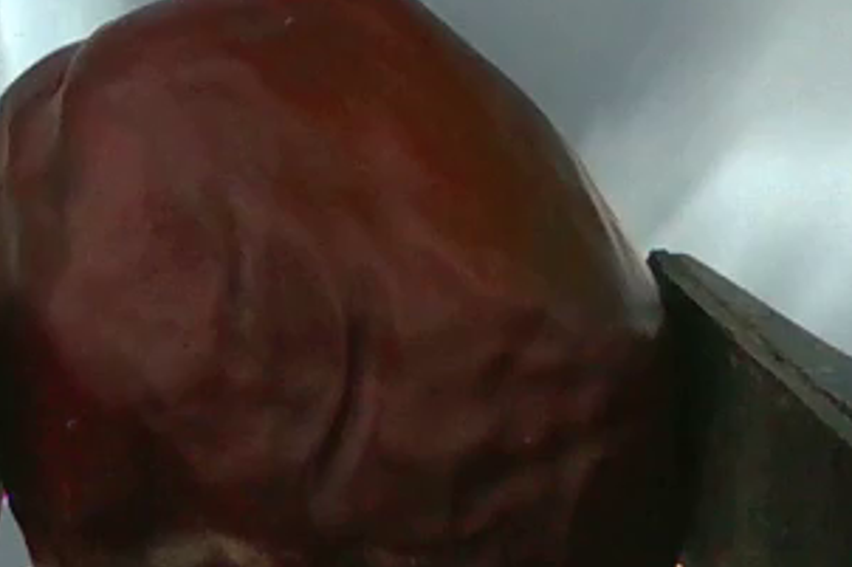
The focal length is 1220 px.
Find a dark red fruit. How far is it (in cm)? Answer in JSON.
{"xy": [342, 370], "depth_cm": 10.5}
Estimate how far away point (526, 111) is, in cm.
12.2
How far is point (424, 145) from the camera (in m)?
0.11
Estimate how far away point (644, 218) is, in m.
0.17
